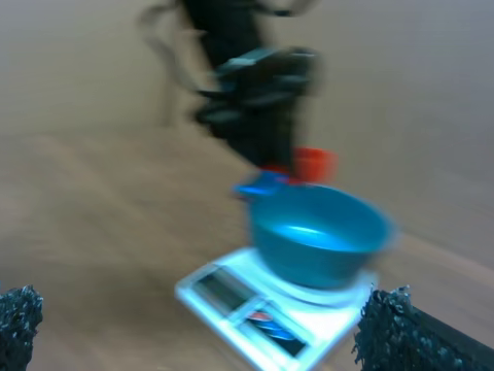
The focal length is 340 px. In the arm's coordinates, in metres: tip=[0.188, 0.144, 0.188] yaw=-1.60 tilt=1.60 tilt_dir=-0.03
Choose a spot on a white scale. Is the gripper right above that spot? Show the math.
White scale: at (283, 321)
Spot straight below the gripper: below the image
Gap right in the image ≈ 0.102 m
Gap up in the image ≈ 0.184 m
Image right, in the arm's axes = (cos(yaw), sin(yaw)) = (cos(-1.60), sin(-1.60)) = (-0.029, -1.000)
Image up, in the arm's axes = (-sin(yaw), cos(yaw)) = (1.000, -0.029)
Move = gap right × image right + gap up × image up = 0.102 × (-0.029, -1.000) + 0.184 × (1.000, -0.029) = (0.181, -0.107) m
New position = tip + move = (0.188, 0.144) + (0.181, -0.107) = (0.369, 0.037) m
Length of the move = √(0.181² + (-0.107)²) = 0.210 m
Lined up (within 0.02 m)? 0.210 ≥ 0.02, so no
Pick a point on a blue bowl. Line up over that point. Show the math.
Blue bowl: at (320, 231)
Spot straight below the gripper: below the image
Gap right in the image ≈ 0.177 m
Gap up in the image ≈ 0.323 m
Image right, in the arm's axes = (cos(yaw), sin(yaw)) = (cos(-1.60), sin(-1.60)) = (-0.029, -1.000)
Image up, in the arm's axes = (-sin(yaw), cos(yaw)) = (1.000, -0.029)
Move = gap right × image right + gap up × image up = 0.177 × (-0.029, -1.000) + 0.323 × (1.000, -0.029) = (0.318, -0.186) m
New position = tip + move = (0.188, 0.144) + (0.318, -0.186) = (0.506, -0.042) m
Length of the move = √(0.318² + (-0.186)²) = 0.368 m
Lined up to begin with (within 0.02 m)? 0.368 ≥ 0.02, so no
